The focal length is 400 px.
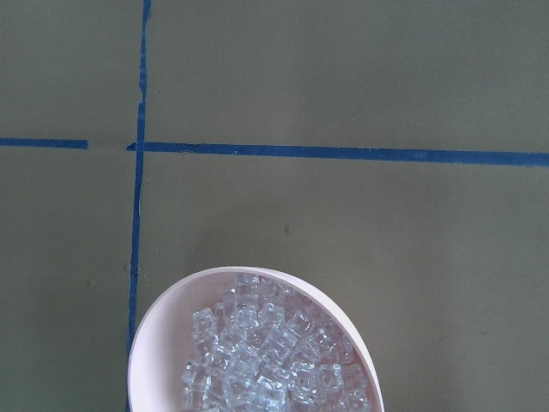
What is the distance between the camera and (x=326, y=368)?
1.043 ft

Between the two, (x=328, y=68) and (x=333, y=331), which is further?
(x=328, y=68)

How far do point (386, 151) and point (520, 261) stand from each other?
13.5cm

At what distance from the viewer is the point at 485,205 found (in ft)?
1.032

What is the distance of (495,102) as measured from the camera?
0.310 m

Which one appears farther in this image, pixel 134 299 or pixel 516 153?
pixel 134 299

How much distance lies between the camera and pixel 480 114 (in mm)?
314

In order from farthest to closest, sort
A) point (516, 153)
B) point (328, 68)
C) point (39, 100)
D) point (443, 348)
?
point (39, 100), point (328, 68), point (443, 348), point (516, 153)

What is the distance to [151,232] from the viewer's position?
42.6 centimetres

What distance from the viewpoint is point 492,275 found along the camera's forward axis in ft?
1.033

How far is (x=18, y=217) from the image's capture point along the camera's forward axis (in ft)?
1.621

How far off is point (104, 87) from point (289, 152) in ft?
0.757

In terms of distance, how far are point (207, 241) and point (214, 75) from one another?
166 mm

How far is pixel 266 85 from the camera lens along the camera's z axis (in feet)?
1.230

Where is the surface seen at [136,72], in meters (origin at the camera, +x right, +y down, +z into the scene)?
(-0.149, -0.142, 0.425)

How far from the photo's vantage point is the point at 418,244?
1.093ft

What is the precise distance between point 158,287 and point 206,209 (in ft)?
0.339

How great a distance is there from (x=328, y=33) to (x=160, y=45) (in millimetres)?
178

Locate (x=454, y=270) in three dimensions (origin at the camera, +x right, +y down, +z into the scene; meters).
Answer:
(0.146, 0.054, 0.324)

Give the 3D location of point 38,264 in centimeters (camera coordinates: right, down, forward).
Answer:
(-29.1, 7.4, 48.5)

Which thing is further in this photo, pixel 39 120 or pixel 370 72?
pixel 39 120

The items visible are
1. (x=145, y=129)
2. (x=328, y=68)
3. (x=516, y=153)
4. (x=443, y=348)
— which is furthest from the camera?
(x=145, y=129)

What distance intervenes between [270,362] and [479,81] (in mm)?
283
